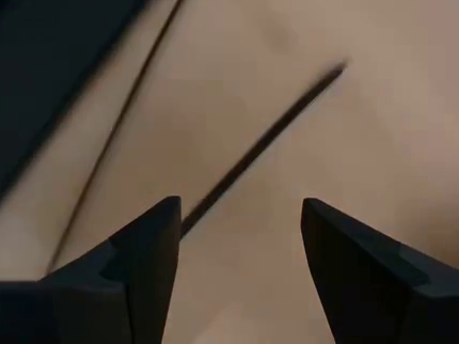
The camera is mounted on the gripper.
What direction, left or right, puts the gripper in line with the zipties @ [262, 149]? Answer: right
